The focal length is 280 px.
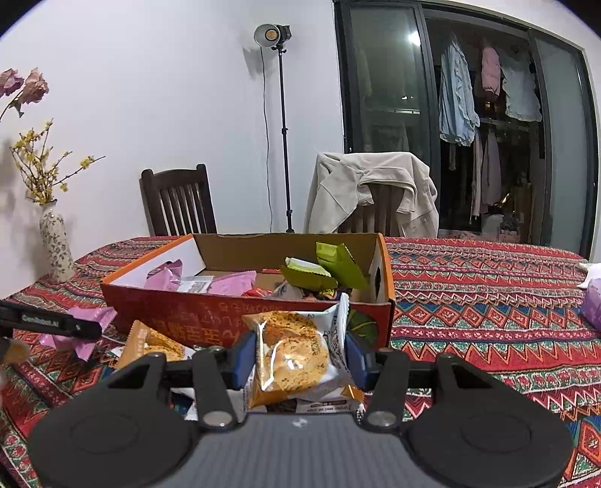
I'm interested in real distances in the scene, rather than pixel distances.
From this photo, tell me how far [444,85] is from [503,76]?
72.6cm

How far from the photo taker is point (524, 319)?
27.1cm

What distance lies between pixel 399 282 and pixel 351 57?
1.961 metres

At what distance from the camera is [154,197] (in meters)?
0.895

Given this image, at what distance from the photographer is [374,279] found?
365mm

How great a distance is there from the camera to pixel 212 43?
109.3 cm

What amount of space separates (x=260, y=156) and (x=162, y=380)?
1.833 meters

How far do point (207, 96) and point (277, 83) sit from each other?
2.115ft

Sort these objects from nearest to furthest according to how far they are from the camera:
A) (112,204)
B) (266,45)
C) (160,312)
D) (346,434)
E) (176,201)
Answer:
1. (346,434)
2. (160,312)
3. (112,204)
4. (176,201)
5. (266,45)

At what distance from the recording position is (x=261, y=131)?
5.388 ft

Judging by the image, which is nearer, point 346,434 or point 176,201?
point 346,434

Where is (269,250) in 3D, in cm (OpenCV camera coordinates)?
(-5.2, -3.4, 45.6)

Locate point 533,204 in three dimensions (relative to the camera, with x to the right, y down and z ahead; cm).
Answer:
(303.8, -87.0, 263.2)

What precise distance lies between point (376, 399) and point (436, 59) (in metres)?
2.949

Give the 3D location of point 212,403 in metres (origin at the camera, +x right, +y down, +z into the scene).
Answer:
(-0.022, 0.032, 0.061)

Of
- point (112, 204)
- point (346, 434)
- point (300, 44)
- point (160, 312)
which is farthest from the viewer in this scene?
point (300, 44)

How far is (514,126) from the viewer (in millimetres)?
2243

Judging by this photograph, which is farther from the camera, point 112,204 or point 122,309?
point 112,204

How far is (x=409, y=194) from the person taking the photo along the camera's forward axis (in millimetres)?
1053

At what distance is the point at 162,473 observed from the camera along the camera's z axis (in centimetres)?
3.5

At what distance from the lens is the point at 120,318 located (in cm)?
28.7

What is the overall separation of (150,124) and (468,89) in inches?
99.46

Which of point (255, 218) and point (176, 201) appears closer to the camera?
point (176, 201)
